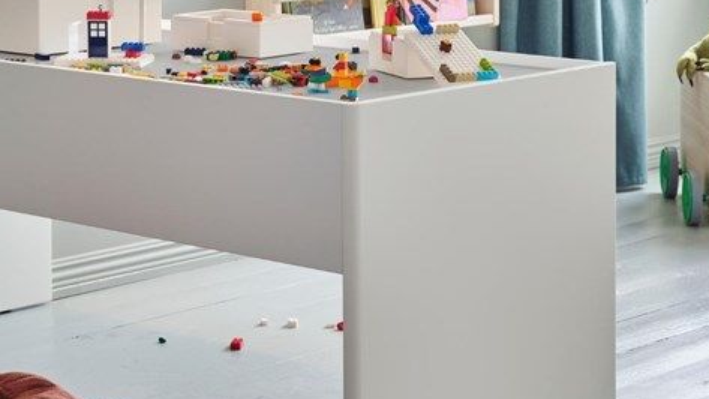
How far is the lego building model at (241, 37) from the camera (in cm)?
289.6
